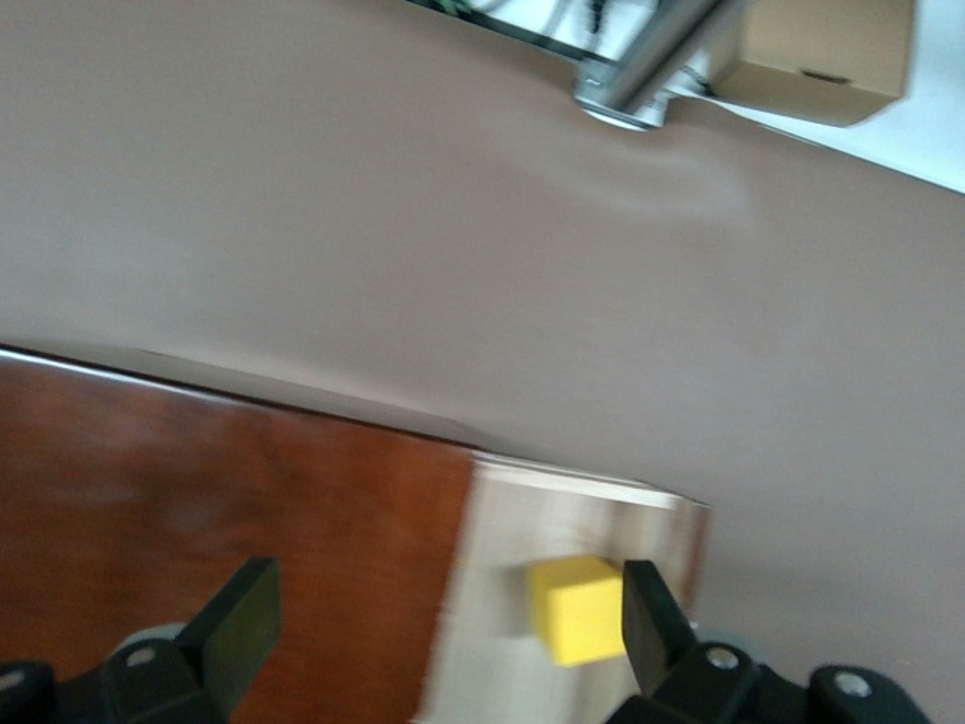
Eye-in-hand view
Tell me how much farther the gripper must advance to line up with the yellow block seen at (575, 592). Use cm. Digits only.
28.0
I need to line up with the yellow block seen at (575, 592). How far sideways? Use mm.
right 78
